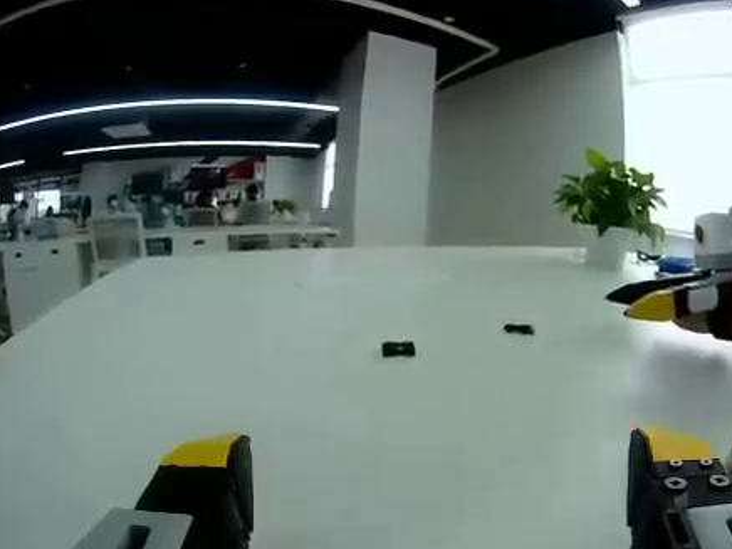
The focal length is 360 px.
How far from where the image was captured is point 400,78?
312.3 centimetres

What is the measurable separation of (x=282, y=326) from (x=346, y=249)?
762mm

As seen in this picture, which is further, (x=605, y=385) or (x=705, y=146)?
(x=705, y=146)

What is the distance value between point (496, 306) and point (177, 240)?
2.425 metres

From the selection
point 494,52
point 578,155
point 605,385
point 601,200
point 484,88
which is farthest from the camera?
point 484,88

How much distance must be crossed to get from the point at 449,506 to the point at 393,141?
3.360m

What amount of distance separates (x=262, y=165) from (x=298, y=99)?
119.9 cm

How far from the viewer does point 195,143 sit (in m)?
5.133

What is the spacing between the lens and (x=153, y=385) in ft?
0.756

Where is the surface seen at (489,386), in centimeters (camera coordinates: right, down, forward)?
(9.1, 8.6, 24.7)

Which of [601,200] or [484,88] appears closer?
[601,200]

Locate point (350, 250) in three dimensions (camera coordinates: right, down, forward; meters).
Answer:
(-0.050, -0.072, 1.097)

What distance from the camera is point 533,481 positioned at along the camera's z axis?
140mm

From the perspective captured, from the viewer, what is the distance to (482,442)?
7.07 inches

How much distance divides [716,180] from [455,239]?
2906 millimetres

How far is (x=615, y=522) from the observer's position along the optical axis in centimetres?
9.8

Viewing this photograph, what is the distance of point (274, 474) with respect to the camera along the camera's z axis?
0.155 metres

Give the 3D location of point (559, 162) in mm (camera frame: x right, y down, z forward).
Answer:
(1651, -995, 2645)

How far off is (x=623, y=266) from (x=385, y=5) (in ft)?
9.447

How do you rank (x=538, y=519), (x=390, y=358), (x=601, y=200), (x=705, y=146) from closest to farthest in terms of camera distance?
(x=538, y=519), (x=390, y=358), (x=601, y=200), (x=705, y=146)

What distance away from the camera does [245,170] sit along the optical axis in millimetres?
5222

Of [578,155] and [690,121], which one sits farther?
[578,155]

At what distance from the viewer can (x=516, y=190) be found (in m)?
3.155
